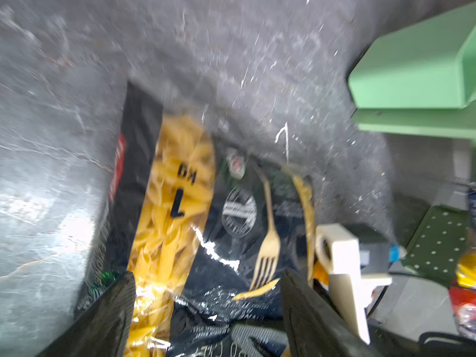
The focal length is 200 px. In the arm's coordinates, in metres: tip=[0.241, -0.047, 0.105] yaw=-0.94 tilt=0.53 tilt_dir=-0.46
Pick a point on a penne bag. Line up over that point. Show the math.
Penne bag: pixel (194, 212)
Where the gripper would land: (178, 242)
Error right in the image ≈ 0.013 m
Error up in the image ≈ 0.016 m
Image right, in the arm's axes = (cos(yaw), sin(yaw)) = (cos(-0.94), sin(-0.94)) = (0.590, -0.808)
Image up, in the arm's axes = (-sin(yaw), cos(yaw)) = (0.808, 0.590)
Move = error right × image right + error up × image up = 0.013 × (0.590, -0.808) + 0.016 × (0.808, 0.590) = (0.021, -0.001) m
New position = tip + move = (0.241, -0.047) + (0.021, -0.001) = (0.262, -0.048) m
Distance to move = √(0.021² + (-0.001)²) = 0.021 m
Lined up before moving (within 0.02 m)? 0.021 ≥ 0.02, so no
